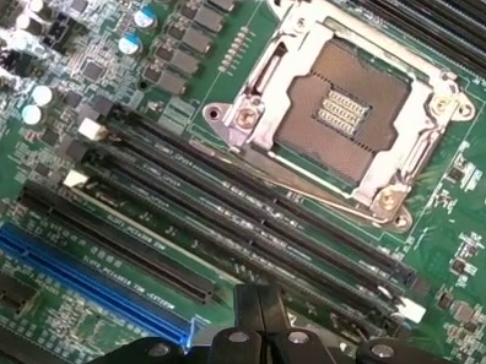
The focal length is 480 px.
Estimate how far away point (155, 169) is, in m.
0.206
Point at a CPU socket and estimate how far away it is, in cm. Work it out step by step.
Position in the image: (340, 114)
Edge pixels: (255, 66), (425, 164)
Size in pixels = sqrt((425 - 255)^2 + (164 - 66)^2) = 196 px
Real size: about 8.4 cm
Distance from the camera = focal length * real size / size in pixels = 480 * 8.4 / 196 = 20.6 cm
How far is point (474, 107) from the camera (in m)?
0.211
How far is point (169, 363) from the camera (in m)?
0.096
